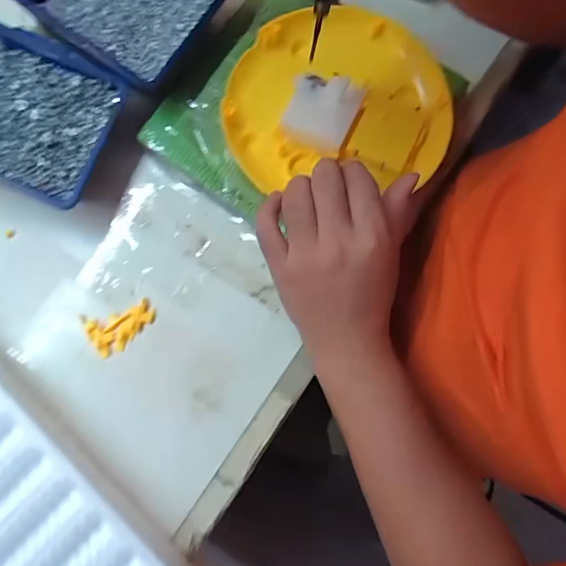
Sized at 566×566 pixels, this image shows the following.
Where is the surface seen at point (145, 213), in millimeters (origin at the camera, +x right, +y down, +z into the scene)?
(-125, -62, 362)

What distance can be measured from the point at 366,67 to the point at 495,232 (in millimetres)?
183

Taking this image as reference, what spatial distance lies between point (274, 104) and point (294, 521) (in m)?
0.46

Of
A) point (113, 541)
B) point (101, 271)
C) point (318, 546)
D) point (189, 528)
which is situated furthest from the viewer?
point (318, 546)

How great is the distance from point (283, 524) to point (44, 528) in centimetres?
28.8

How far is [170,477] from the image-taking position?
0.32m

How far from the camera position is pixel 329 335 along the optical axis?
11.85 inches

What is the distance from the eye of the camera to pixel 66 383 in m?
0.32

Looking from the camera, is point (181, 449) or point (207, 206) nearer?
point (181, 449)

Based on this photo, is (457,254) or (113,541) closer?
(113,541)

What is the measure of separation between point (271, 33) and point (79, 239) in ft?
0.81

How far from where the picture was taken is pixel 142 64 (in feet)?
1.11

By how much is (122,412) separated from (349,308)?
0.20 metres

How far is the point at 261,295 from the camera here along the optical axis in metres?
0.36

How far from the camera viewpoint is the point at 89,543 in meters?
0.30

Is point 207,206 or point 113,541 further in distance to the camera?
point 207,206

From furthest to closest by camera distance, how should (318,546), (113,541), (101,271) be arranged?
(318,546) → (101,271) → (113,541)

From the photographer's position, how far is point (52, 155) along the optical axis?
1.039ft

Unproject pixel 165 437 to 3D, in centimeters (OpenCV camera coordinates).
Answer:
(-9.7, 12.4, 32.8)

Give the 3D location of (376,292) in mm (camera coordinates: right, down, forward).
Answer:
(60, 6, 290)

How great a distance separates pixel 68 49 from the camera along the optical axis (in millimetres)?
322

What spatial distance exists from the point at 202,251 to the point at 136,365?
111 mm

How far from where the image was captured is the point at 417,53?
37.3 centimetres
